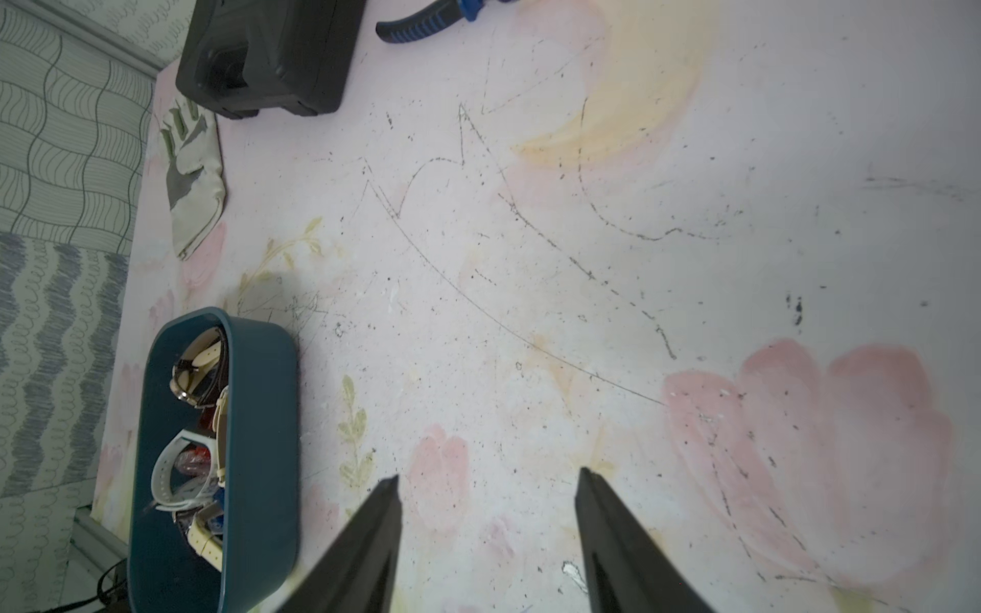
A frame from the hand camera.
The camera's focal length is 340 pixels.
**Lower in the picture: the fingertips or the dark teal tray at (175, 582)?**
The dark teal tray at (175, 582).

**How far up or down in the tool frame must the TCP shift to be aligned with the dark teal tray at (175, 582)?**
Down by 27 cm.

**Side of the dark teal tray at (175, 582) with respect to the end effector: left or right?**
Left!

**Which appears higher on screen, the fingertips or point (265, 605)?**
The fingertips.

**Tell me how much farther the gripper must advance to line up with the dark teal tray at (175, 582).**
Roughly 11 cm.

